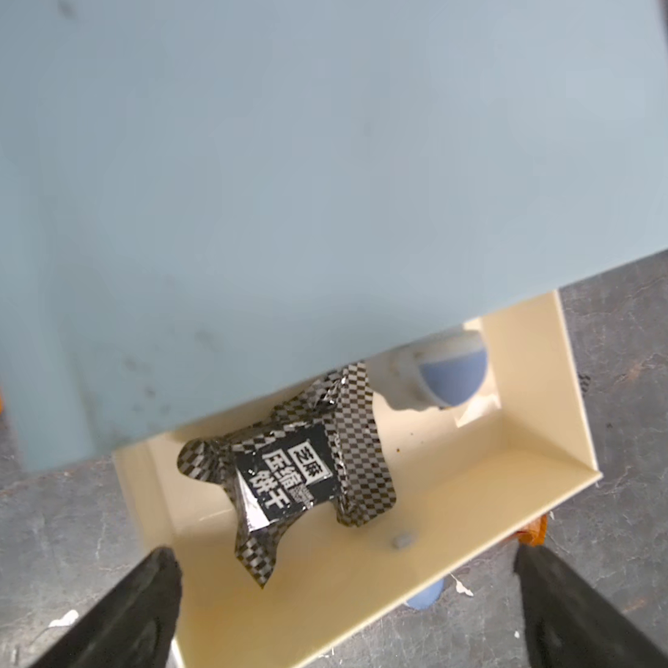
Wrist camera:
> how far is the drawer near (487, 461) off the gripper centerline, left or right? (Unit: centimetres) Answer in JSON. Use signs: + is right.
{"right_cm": 6.9}
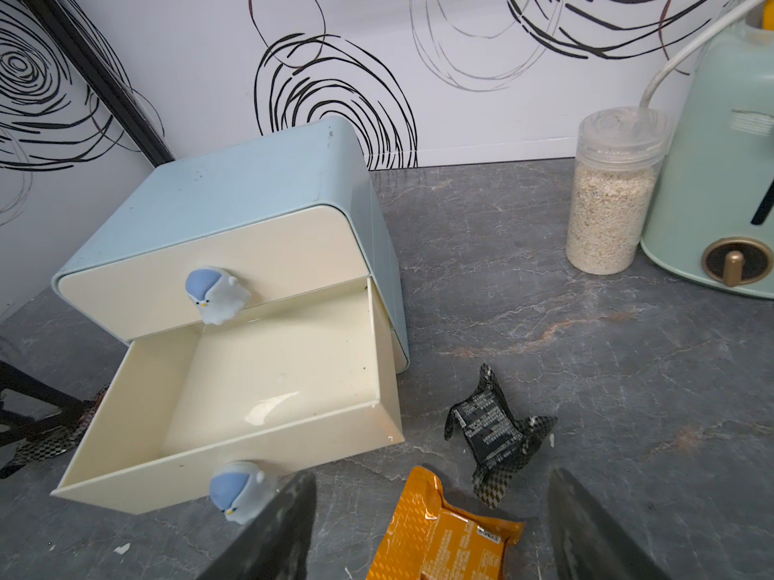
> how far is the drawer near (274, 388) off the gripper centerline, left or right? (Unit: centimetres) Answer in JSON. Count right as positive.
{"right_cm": -11.4}
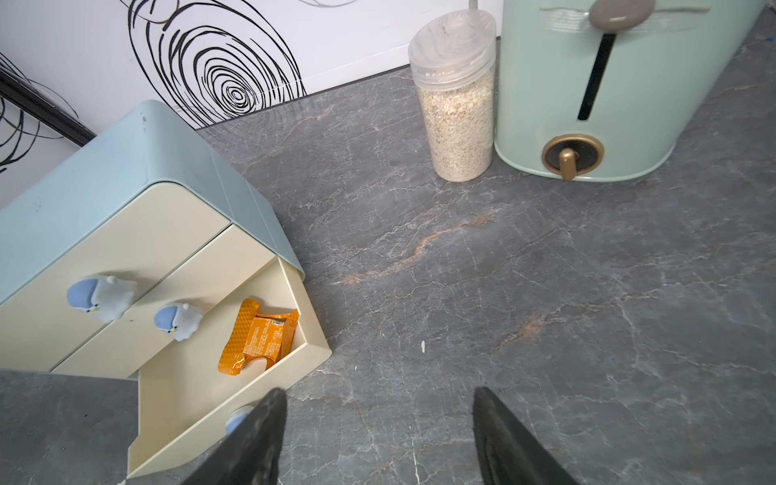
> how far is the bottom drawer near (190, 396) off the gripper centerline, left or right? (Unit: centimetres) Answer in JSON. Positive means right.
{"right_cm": -19.6}
